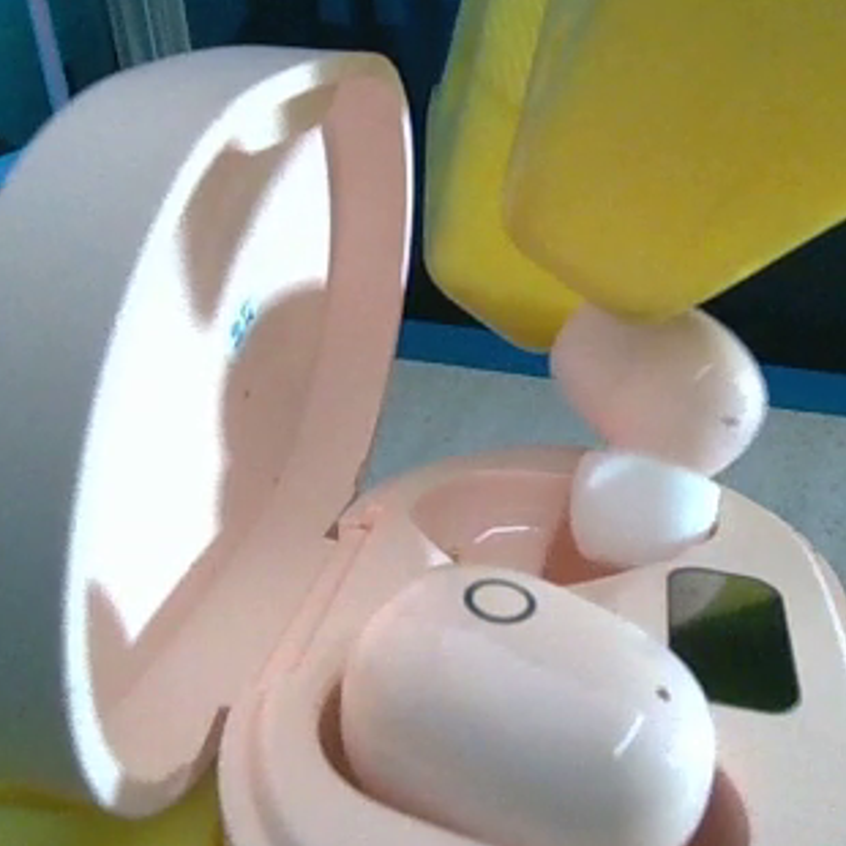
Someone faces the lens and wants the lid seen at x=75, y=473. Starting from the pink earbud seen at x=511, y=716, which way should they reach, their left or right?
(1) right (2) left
(1) right
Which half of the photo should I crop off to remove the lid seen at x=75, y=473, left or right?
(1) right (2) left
(2) left
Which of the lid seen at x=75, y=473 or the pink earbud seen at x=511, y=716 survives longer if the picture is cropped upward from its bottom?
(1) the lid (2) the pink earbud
(1) the lid
